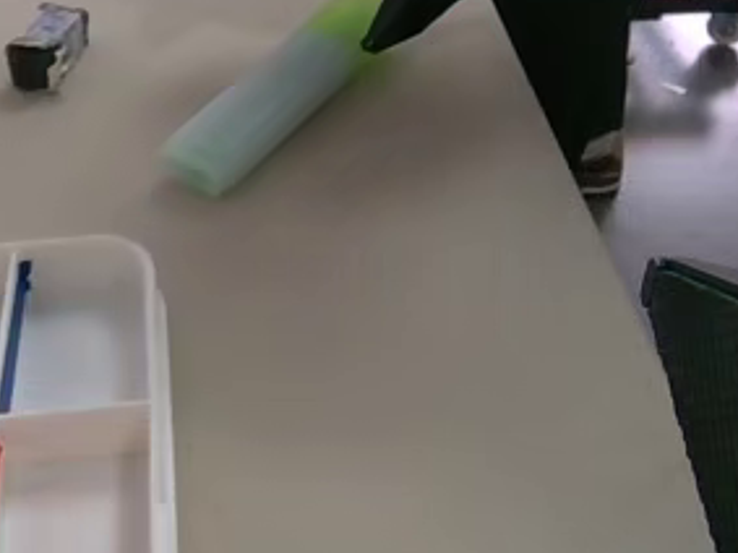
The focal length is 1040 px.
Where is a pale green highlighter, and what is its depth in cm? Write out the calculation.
Location: (319, 61)
Edges: (258, 66), (305, 119)
Apparent span = √((305 − 258)² + (119 − 66)²) = 71 px
Physical span ≈ 2.5 cm
Distance = focal length × physical span / apparent span = 1040 × 2.5 / 71 = 36.6 cm
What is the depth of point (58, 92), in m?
0.376
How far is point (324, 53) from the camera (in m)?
0.352
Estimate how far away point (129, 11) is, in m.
0.423
